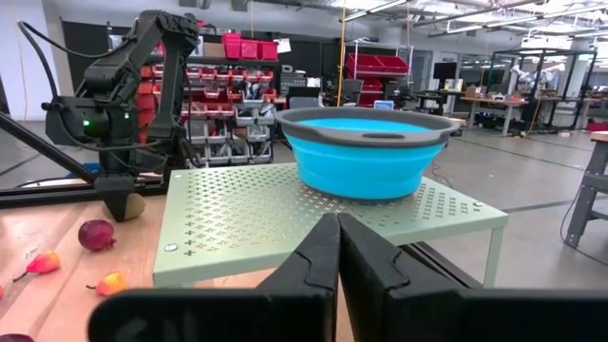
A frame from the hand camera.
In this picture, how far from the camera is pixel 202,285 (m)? 0.42
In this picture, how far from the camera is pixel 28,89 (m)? 3.82
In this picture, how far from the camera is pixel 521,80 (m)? 5.48
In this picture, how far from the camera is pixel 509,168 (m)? 4.06
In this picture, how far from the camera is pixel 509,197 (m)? 3.08
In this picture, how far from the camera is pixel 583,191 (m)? 2.15
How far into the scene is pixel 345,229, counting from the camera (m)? 0.09
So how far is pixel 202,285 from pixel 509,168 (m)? 4.63
